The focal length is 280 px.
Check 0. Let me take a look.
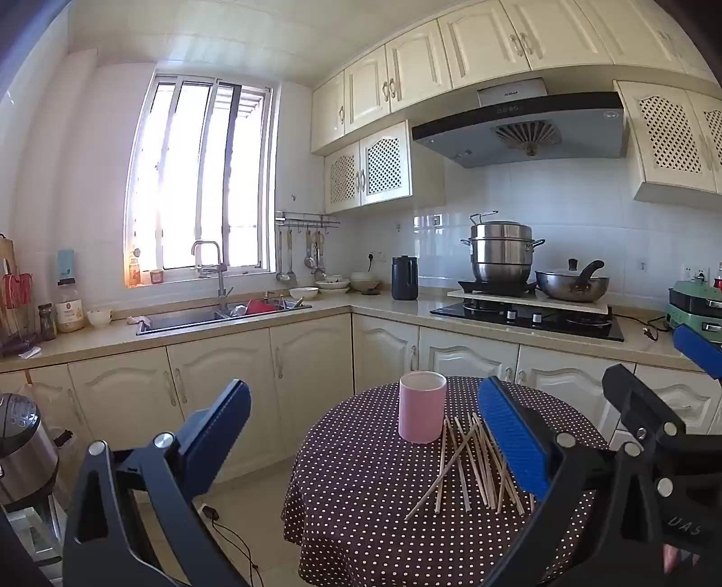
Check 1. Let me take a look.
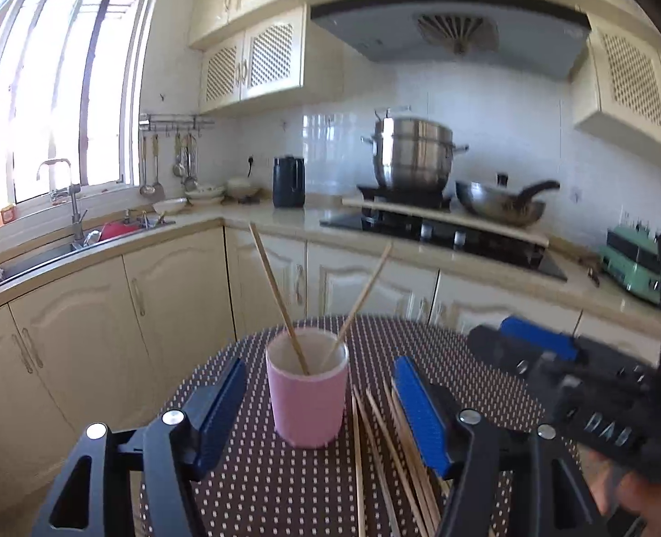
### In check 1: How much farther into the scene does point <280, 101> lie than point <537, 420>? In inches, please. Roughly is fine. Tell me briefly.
Close to 38 in.

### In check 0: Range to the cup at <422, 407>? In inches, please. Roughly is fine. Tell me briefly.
Close to 17 in.

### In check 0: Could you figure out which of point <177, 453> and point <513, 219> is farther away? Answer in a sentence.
Point <513, 219> sits farther back.

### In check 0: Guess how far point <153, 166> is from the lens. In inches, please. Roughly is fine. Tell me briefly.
Maybe 45 in.

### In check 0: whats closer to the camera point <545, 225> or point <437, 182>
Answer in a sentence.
Point <545, 225> is the nearer one.

